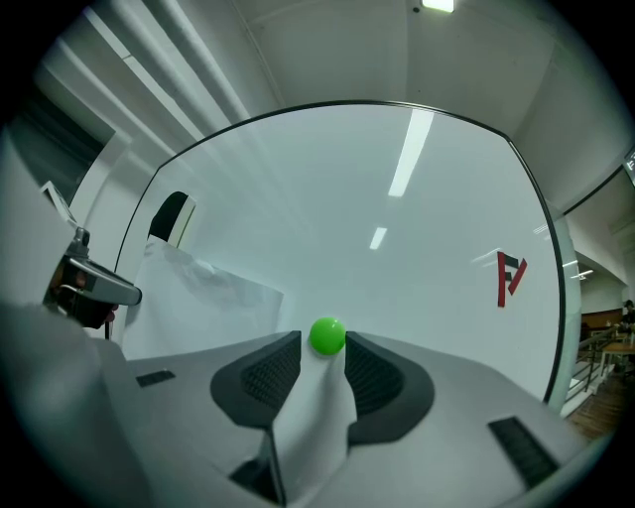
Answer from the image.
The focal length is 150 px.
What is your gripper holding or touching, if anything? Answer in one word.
Ball
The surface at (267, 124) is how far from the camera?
0.25 m
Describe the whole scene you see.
Through a wide, fisheye view, I see my light-coloured gripper with black textured pads and a bright green ball at its fingertips. Ahead is a glossy white panel with a dark edge, a red and black logo on the right, and what looks like a white sheet on the left. Around it are white walls and ceiling, a dark device at the left, and part of a room with a wooden floor at the far right.
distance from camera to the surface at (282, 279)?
0.14 m
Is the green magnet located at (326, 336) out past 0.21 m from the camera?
no
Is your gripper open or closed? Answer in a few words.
Partly open
